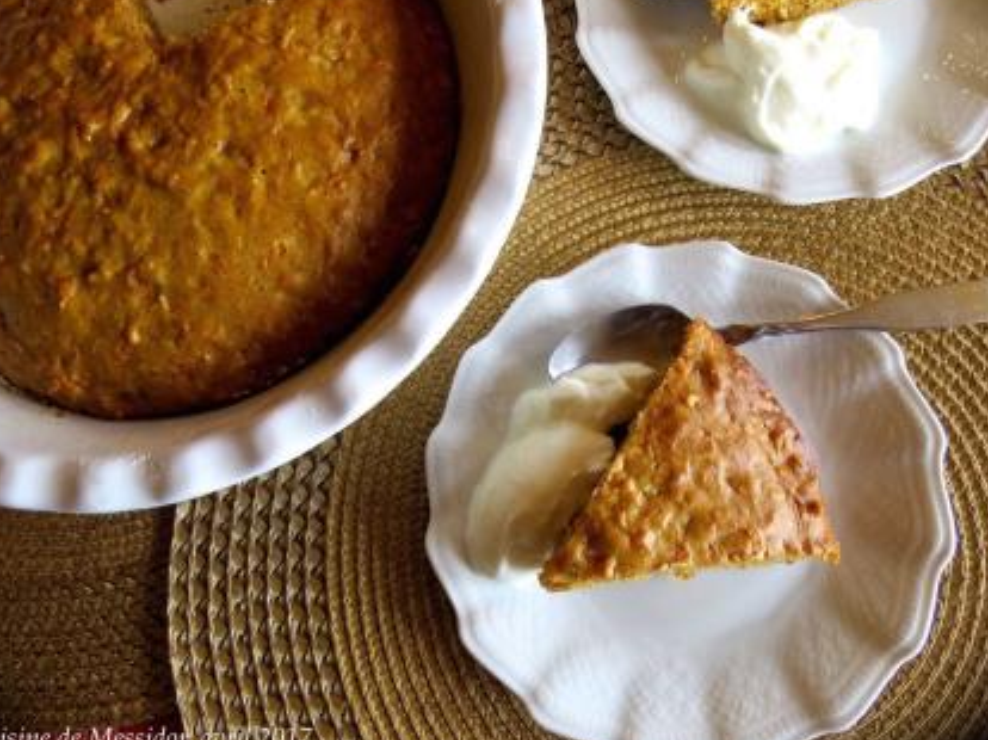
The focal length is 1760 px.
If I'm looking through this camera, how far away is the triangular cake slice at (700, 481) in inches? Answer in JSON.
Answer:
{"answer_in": 21.4}
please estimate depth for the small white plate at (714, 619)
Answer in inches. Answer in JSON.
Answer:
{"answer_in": 22.1}
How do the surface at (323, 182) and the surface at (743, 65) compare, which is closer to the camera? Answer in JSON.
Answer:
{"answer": "surface at (323, 182)"}
